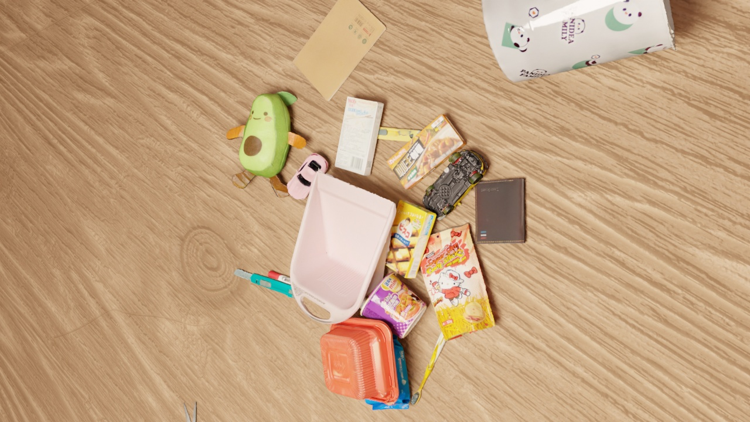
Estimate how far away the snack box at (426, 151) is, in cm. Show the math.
Opposite edges: (396, 175), (455, 128)
Physical size across the view ≈ 15.3 cm
Apparent size = sqrt((455 - 396)^2 + (175 - 128)^2) = 75 px
Focal length ≈ 540 px
Depth = focal length * physical size / apparent size = 540 * 15.3 / 75 = 110.2 cm
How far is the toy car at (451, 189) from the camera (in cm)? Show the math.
Opposite edges: (478, 153), (427, 209)
Physical size across the view ≈ 14.8 cm
Apparent size = sqrt((478 - 427)^2 + (209 - 153)^2) = 76 px
Depth = focal length * physical size / apparent size = 540 * 14.8 / 76 = 105.2 cm
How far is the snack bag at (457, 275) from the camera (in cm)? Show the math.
Opposite edges: (441, 232), (468, 333)
Physical size across the view ≈ 20.3 cm
Apparent size = sqrt((468 - 441)^2 + (333 - 232)^2) = 105 px
Depth = focal length * physical size / apparent size = 540 * 20.3 / 105 = 104.4 cm
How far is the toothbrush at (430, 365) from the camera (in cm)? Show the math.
Opposite edges: (443, 336), (412, 404)
Physical size across the view ≈ 15.1 cm
Apparent size = sqrt((443 - 412)^2 + (404 - 336)^2) = 75 px
Depth = focal length * physical size / apparent size = 540 * 15.1 / 75 = 108.7 cm
